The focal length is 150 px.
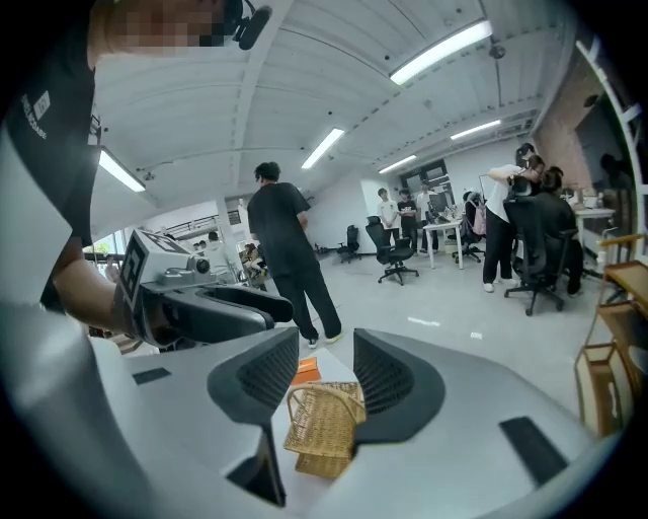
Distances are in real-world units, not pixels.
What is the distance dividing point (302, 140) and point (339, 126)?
73.4cm

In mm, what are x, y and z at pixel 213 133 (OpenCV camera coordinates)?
(-1566, -1754, 1505)

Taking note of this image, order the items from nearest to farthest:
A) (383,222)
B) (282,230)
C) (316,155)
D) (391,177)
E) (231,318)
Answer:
1. (231,318)
2. (282,230)
3. (316,155)
4. (383,222)
5. (391,177)

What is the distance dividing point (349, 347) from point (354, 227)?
13.266 feet

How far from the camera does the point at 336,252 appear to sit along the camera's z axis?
546.0cm

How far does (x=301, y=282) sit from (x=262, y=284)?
2815 millimetres

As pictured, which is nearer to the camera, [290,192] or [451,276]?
[290,192]

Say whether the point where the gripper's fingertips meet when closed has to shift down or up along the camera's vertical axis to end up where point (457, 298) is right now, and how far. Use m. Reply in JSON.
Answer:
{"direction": "down", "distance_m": 0.412}

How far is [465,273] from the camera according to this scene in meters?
1.822

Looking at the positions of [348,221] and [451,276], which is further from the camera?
[348,221]

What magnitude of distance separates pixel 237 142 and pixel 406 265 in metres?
3.746

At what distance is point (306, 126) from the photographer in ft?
6.739

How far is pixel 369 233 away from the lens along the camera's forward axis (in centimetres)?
250.6

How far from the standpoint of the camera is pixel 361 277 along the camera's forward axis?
3.081 meters

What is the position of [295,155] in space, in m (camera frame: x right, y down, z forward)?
(-0.634, -2.208, 2.915)

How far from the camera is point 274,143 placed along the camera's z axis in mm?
2301

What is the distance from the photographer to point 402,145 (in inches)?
129.49

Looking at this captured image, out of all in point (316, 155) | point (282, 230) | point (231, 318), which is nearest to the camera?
point (231, 318)

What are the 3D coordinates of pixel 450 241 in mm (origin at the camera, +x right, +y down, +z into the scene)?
(2667, -346, 2716)

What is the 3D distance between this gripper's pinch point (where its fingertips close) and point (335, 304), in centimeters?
224.7

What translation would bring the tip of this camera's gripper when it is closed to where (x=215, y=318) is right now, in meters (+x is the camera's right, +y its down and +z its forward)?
(-0.085, -0.002, 0.001)

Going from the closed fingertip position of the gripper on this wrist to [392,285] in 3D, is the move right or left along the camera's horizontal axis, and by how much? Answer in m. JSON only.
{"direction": "right", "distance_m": 1.088}

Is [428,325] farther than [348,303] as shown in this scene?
No

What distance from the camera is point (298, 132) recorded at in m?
2.173

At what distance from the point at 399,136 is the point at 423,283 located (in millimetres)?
3328

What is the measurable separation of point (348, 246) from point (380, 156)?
292.3 centimetres

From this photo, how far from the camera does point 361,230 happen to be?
469.7 centimetres
